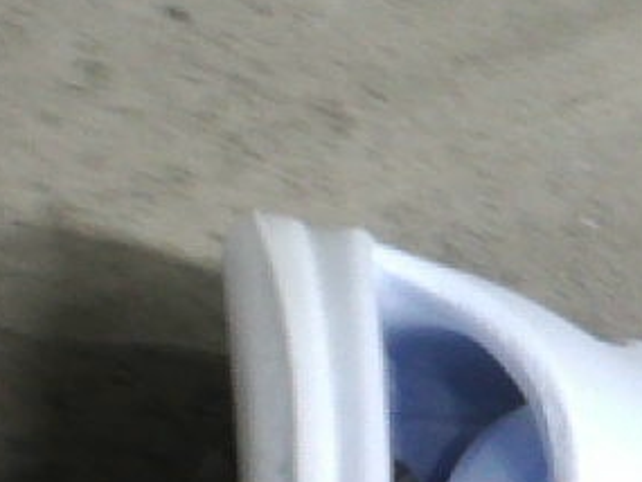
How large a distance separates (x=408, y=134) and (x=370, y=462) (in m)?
0.141

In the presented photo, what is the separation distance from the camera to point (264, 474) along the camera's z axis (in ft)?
0.341

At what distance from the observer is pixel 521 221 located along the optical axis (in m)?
0.269

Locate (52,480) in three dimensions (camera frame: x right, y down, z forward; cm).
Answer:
(-3.5, 3.1, 14.2)

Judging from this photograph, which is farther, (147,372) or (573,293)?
(573,293)

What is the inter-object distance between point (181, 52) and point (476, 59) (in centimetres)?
10.8

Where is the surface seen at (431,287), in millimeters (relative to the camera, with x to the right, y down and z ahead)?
(15, 6, 146)

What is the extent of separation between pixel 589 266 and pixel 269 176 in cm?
12.8

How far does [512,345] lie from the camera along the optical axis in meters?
0.145

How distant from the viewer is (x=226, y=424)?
0.557 ft

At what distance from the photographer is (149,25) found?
18.1 centimetres

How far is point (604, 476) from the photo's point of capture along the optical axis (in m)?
0.140

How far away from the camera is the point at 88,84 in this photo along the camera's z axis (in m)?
0.166

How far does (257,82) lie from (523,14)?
0.421 ft

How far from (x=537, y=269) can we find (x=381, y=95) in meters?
0.065

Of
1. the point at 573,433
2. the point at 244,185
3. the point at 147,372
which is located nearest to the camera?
the point at 573,433

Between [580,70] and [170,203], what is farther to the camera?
[580,70]

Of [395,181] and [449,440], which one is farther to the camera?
[395,181]

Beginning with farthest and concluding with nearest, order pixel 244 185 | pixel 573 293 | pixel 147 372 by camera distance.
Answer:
pixel 573 293, pixel 244 185, pixel 147 372

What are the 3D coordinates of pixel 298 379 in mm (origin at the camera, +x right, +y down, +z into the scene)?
(-2, 13, 107)

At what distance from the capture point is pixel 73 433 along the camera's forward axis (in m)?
0.146

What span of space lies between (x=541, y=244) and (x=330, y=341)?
0.174 meters

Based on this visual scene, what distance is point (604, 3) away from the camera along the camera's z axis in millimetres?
359
